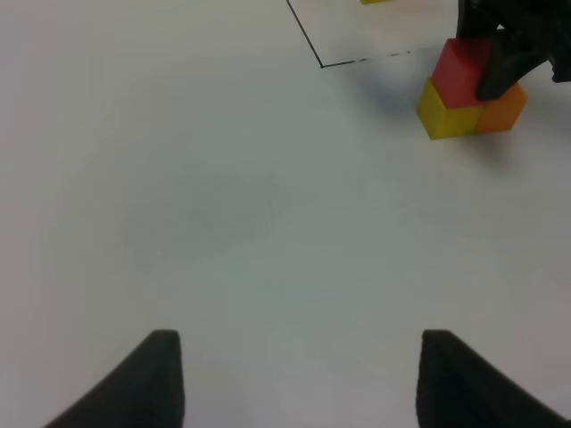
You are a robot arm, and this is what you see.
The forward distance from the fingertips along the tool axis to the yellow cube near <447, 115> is 35 cm.
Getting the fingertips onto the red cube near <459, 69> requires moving 13 cm to the right, 1 cm up and 34 cm forward.
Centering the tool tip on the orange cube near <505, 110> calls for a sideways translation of 18 cm to the right.
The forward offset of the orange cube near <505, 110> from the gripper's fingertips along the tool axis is 36 cm.
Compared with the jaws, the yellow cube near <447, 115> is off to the right.
